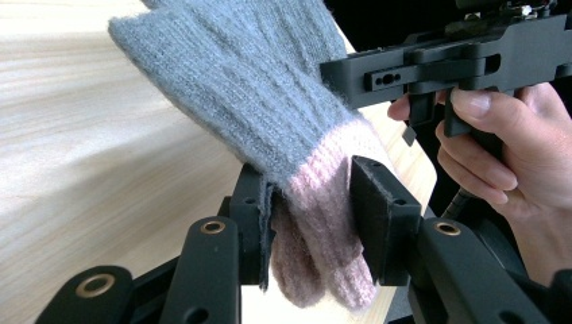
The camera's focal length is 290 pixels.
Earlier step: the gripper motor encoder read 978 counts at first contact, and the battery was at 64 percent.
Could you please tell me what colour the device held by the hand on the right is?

Black

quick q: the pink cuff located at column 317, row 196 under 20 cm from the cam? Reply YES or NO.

YES.

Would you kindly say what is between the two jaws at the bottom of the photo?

A knitted fabric item

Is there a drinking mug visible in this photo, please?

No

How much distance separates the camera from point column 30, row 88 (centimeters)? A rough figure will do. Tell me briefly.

17 cm.

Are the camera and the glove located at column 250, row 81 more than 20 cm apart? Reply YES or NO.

NO.

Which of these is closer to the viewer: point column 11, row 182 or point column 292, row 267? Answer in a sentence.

That's point column 292, row 267.

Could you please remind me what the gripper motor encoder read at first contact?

978 counts

